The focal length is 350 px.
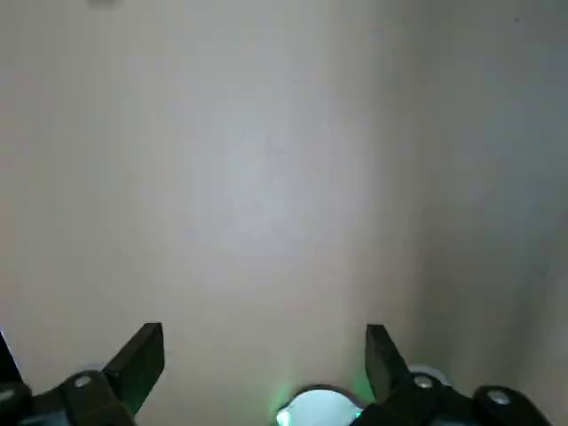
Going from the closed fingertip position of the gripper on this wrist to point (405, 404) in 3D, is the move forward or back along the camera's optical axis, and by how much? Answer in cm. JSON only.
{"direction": "back", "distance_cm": 7.0}

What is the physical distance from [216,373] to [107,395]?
0.681 meters

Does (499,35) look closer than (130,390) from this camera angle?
No

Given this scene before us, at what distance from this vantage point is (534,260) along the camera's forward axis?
565 millimetres

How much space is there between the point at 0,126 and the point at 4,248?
23.3cm

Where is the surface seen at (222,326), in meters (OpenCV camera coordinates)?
(-0.122, 0.209, 0.663)

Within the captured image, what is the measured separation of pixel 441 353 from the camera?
2.117ft

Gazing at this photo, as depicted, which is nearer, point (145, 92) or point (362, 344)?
point (145, 92)

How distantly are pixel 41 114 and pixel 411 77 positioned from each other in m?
0.573

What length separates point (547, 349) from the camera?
0.623 m

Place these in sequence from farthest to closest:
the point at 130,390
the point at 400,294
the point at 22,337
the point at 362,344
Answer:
the point at 22,337 → the point at 362,344 → the point at 400,294 → the point at 130,390

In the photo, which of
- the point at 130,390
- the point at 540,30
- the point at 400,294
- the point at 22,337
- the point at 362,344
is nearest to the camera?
the point at 130,390

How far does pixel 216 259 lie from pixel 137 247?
147 millimetres

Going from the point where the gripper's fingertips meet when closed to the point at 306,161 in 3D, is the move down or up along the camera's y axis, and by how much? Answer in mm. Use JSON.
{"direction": "up", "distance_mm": 139}

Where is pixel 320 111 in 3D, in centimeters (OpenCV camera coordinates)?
(5.2, -15.8, 51.1)

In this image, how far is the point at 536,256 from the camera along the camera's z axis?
0.563m

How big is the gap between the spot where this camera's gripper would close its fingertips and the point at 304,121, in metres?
0.413

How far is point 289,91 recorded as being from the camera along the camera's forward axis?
504 mm

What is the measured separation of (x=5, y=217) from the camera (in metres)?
0.618

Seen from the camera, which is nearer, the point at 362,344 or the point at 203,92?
the point at 203,92

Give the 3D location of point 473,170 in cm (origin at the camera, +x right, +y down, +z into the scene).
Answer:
(28.7, -7.2, 52.3)

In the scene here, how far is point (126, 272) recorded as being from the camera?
63.8 cm

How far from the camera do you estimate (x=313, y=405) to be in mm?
674

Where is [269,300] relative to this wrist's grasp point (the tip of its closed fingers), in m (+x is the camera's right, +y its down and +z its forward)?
(-0.022, 0.101, 0.478)

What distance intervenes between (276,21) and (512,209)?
0.456 meters

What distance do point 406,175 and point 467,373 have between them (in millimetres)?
418

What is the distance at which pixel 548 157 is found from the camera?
0.507 meters
